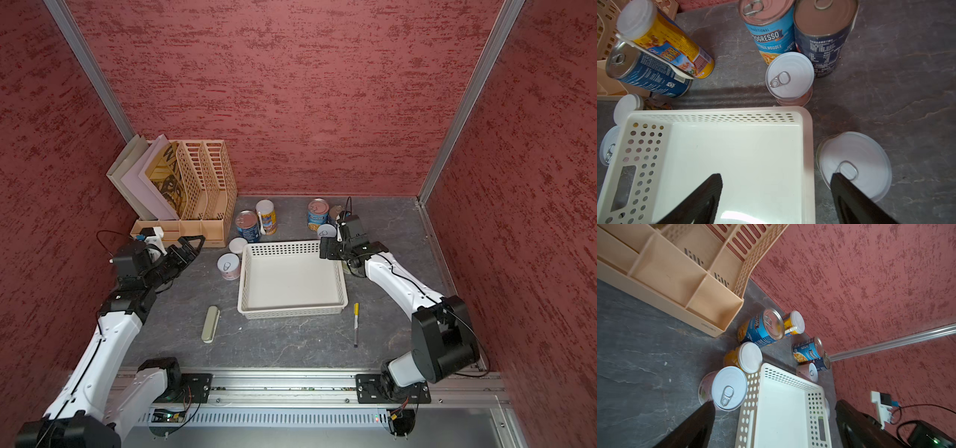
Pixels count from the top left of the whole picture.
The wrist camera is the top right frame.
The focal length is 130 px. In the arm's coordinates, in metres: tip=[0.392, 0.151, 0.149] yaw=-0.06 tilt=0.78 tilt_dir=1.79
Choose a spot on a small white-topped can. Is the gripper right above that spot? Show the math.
Small white-topped can: at (865, 155)
Going straight down, the gripper lands at: (795, 163)
Gap right in the picture: about 0.089 m
Gap up in the picture: about 0.015 m
Picture right, in the arm's axes = (cos(yaw), sin(yaw)) = (cos(-0.06), sin(-0.06)) = (0.998, -0.060)
Picture up, in the arm's axes = (-sin(yaw), cos(yaw)) = (0.060, 0.998)
Move = gap right * picture right + gap up * picture up = 0.089 * (0.998, -0.060) + 0.015 * (0.060, 0.998) = (0.090, 0.010) m
Goal = tip + move = (0.392, 0.151) + (0.090, 0.010) = (0.482, 0.161) m
Distance to move = sqrt(0.090^2 + 0.010^2) = 0.091 m
Lined up (within 0.02 m)? 0.091 >= 0.02, so no
